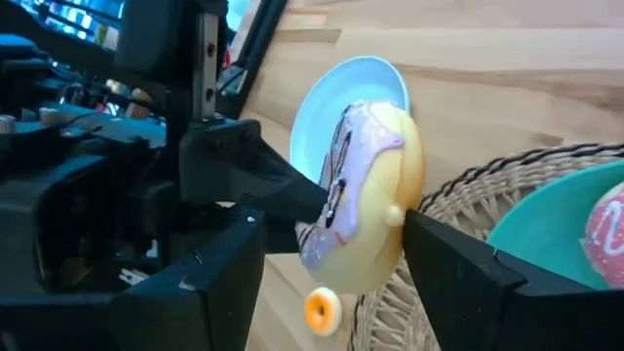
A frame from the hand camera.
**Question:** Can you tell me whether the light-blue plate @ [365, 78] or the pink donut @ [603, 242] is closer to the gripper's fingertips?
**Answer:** the pink donut

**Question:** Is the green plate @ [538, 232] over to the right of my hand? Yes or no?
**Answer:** yes

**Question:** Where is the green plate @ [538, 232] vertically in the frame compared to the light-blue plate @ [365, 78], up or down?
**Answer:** down

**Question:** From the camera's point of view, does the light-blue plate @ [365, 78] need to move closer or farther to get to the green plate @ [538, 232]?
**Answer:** closer

